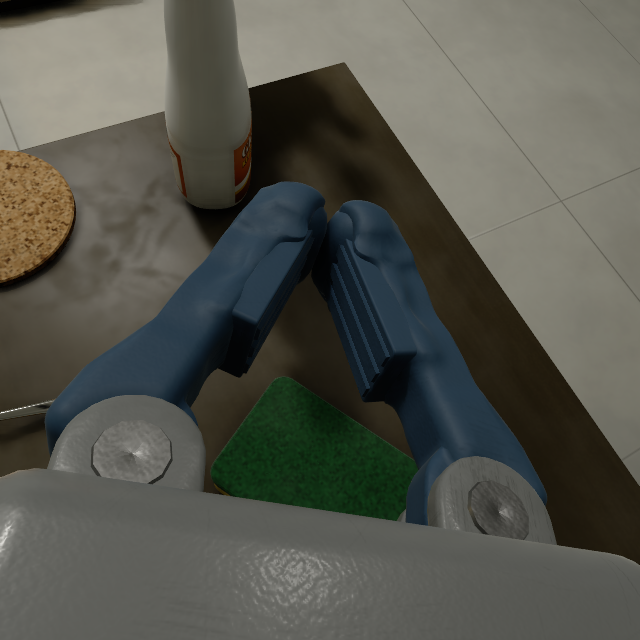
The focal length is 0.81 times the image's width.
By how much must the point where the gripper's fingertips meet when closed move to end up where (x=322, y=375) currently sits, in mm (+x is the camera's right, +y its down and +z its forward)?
(2, 54, 191)

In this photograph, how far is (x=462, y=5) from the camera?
1674 mm

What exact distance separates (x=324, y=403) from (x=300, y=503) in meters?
0.051

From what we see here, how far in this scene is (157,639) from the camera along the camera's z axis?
0.040 metres

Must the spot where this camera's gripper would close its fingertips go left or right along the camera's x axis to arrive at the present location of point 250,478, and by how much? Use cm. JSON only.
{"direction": "left", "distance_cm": 3.3}

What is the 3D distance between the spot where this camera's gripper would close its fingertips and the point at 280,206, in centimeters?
1.9

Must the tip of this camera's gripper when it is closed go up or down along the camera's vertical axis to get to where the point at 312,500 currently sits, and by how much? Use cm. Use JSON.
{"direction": "down", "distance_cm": 10.8}

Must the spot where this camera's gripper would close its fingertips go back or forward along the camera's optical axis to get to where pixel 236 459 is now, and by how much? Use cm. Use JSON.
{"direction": "forward", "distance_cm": 13.4}

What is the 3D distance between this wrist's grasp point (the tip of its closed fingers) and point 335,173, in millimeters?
267

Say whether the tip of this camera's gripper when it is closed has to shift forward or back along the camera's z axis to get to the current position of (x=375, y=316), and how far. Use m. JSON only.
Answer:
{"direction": "back", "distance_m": 0.025}

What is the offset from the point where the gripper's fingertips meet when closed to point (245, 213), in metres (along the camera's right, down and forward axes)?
(-0.014, 0.000, -0.019)

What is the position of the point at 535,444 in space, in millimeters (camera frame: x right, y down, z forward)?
(128, 74, 312)

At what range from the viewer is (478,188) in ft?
4.516

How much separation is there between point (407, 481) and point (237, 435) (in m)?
0.088

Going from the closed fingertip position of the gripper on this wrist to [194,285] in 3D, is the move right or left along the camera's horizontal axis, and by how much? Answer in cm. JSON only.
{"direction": "left", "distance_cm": 2.1}

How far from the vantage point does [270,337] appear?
1.043 ft

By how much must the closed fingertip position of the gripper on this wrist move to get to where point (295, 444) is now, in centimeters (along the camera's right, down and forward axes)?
(-1.2, 8.3, 14.1)

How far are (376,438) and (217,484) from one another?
0.269ft

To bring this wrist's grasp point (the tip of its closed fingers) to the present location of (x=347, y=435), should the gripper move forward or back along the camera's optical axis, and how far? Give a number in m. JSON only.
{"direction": "forward", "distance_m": 0.146}

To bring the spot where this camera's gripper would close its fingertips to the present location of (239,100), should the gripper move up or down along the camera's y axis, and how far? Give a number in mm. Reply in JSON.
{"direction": "up", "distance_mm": 98}
